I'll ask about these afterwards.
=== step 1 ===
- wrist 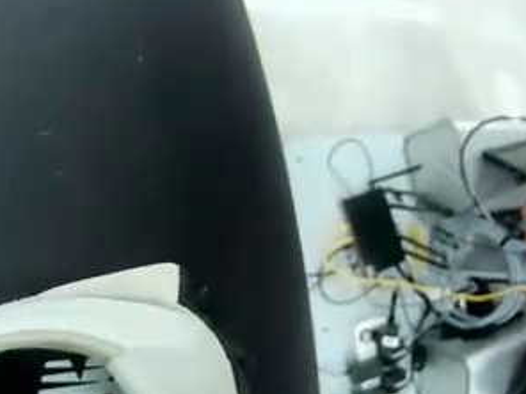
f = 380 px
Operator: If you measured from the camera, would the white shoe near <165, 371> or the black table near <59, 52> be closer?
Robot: The white shoe
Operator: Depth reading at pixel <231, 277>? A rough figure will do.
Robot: Around 19 centimeters
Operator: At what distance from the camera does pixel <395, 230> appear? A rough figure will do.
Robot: Around 92 centimeters
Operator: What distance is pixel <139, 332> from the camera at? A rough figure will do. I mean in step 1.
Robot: Around 9 centimeters
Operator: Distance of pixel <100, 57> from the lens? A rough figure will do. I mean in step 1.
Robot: Around 19 centimeters
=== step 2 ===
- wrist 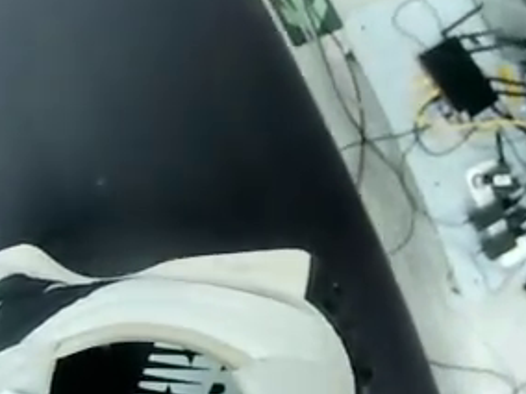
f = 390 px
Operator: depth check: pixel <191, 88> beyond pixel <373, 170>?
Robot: No
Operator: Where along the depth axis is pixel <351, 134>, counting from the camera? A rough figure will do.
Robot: Around 98 centimeters
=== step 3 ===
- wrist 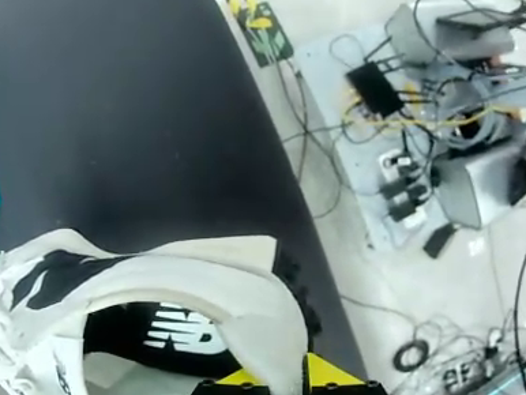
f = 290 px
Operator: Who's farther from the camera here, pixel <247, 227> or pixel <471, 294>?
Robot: Pixel <471, 294>
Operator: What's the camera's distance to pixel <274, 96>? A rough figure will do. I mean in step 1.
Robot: Around 103 centimeters
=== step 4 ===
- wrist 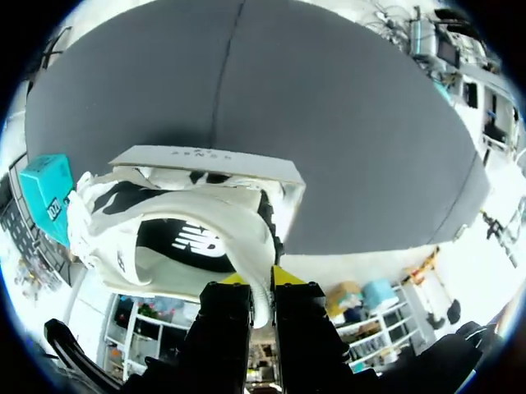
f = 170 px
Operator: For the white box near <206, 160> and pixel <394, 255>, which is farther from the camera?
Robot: Pixel <394, 255>
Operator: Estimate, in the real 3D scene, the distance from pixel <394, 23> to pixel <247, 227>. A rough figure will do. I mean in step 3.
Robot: Around 92 centimeters
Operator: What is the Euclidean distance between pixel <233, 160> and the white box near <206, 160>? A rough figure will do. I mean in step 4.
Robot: Around 5 centimeters
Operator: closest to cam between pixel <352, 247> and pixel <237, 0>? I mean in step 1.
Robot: Pixel <237, 0>
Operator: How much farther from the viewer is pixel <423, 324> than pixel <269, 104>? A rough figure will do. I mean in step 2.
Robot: Around 75 centimeters
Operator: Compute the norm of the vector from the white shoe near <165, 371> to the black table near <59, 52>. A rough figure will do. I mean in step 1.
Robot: Around 19 centimeters
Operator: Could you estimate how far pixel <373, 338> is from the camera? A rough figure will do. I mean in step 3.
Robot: Around 109 centimeters
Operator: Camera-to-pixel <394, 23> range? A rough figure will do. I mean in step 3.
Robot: Around 78 centimeters
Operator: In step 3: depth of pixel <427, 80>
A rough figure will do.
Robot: Around 80 centimeters
